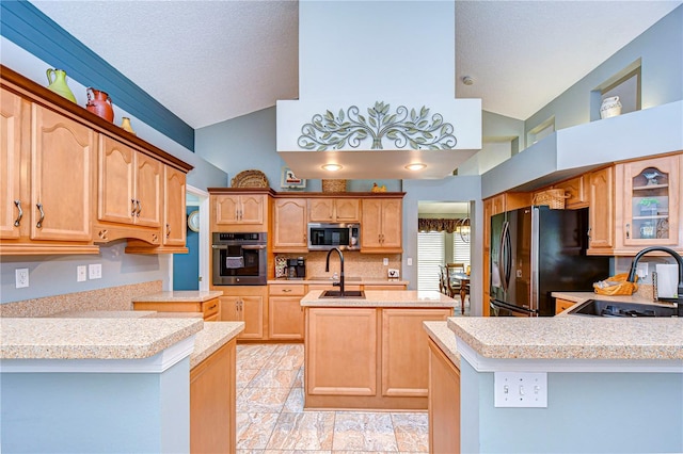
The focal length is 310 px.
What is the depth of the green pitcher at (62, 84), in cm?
187.1
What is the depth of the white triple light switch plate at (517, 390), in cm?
91.0
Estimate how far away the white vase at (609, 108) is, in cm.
278.7
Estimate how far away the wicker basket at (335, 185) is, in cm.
475.4
